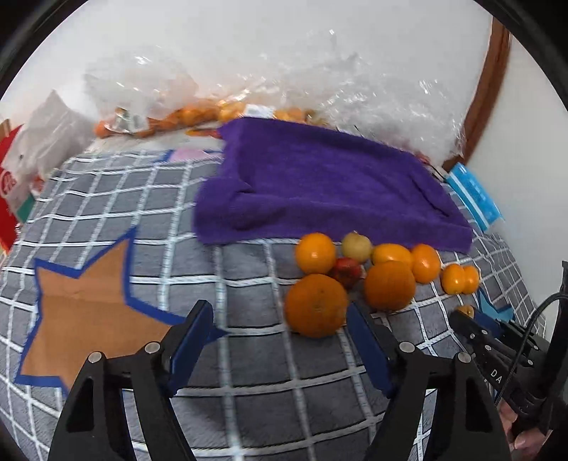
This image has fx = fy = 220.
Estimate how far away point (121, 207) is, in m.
0.178
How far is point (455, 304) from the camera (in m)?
0.179
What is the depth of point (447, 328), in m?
0.157
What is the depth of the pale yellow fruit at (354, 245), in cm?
18.7
